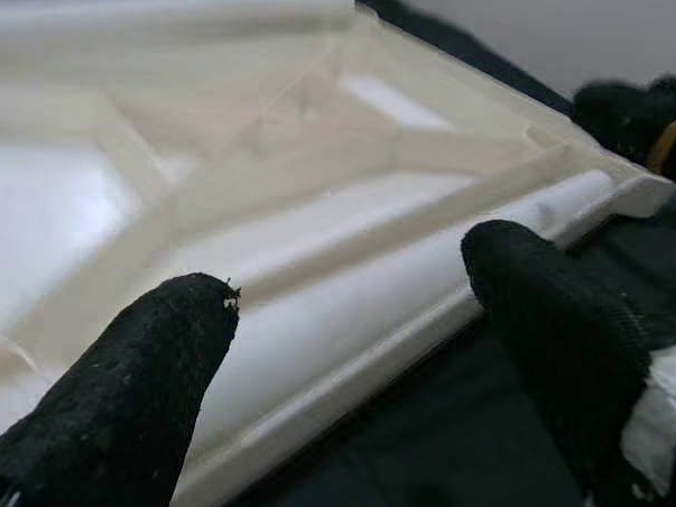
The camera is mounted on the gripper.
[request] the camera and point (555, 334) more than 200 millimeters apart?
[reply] no
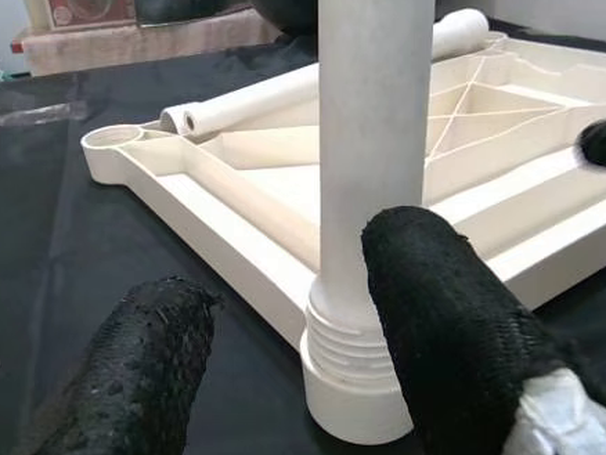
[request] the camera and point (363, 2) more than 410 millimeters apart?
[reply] no
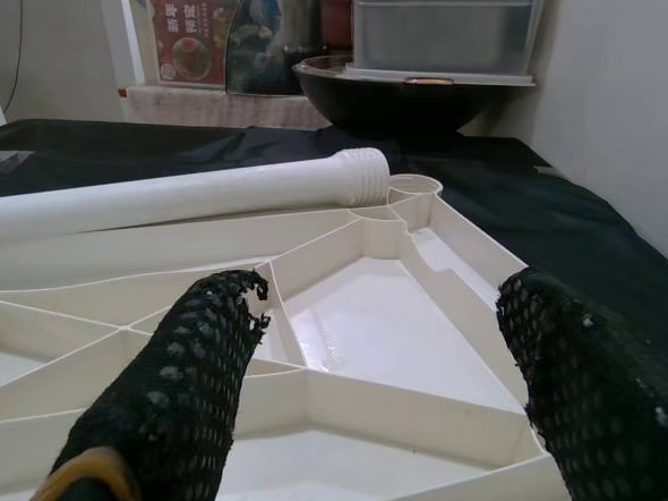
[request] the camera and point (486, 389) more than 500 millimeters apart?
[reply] no
